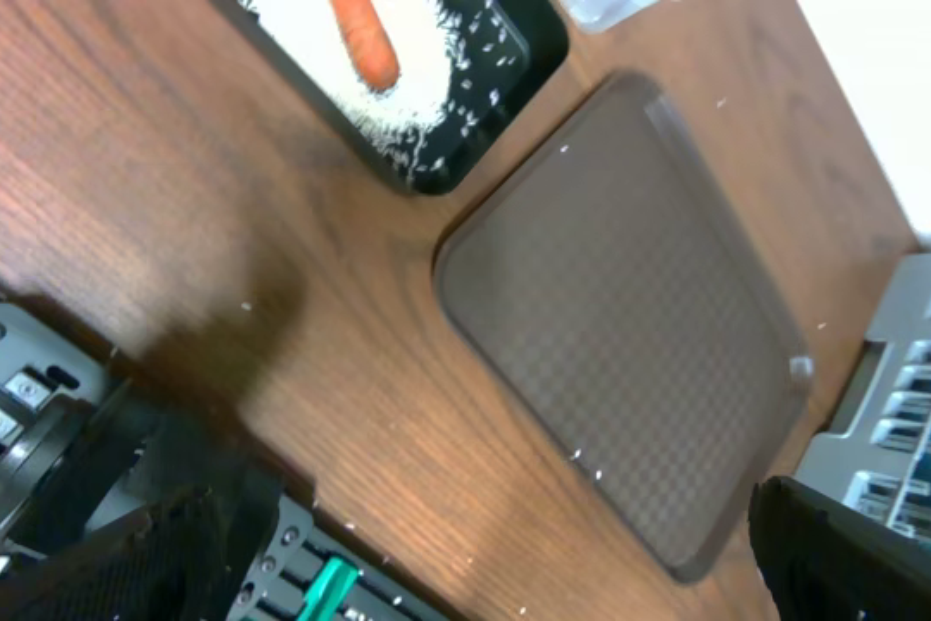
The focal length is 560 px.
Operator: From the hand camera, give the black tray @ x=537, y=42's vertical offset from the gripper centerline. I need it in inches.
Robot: up by 2.7 in
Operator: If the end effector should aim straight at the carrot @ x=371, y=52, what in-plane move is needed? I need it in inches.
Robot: left by 2.7 in, then up by 2.5 in
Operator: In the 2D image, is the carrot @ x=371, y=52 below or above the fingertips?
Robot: above
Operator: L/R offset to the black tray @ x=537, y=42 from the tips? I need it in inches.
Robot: right by 1.7 in
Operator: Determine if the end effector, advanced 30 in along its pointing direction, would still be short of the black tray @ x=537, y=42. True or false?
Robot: false
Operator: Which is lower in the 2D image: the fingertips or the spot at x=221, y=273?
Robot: the fingertips
